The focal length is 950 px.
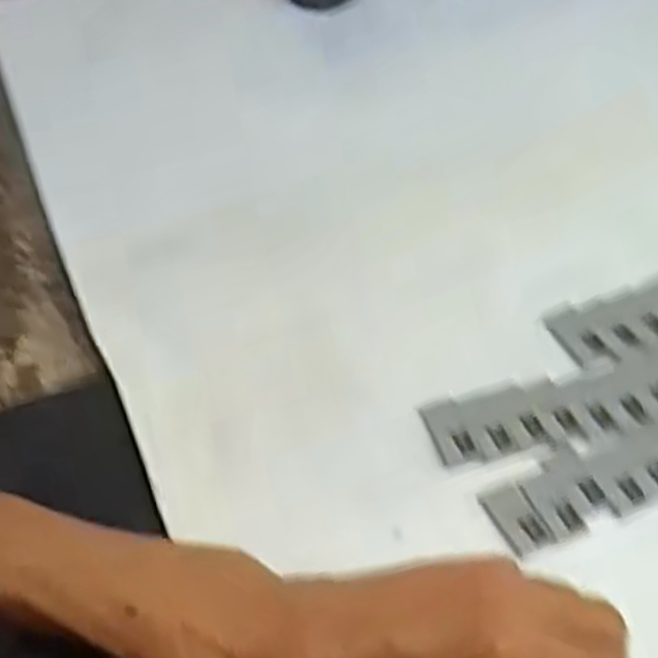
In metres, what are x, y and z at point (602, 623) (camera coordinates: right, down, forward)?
(0.079, 0.085, 0.271)

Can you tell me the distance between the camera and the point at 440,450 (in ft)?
1.164

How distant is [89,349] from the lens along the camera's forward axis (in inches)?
14.76

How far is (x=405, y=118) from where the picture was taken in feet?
1.672

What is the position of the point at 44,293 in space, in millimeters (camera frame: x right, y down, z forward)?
(-118, -14, 389)

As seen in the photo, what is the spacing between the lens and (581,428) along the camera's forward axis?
365 mm

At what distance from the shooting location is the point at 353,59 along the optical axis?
19.78 inches

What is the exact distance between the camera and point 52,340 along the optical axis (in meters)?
0.376

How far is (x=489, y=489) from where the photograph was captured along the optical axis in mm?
347

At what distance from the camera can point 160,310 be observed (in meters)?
0.391

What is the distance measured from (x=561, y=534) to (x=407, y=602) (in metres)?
0.104

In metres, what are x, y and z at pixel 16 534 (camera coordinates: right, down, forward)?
(-0.094, 0.062, 0.273)

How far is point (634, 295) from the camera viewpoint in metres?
0.403
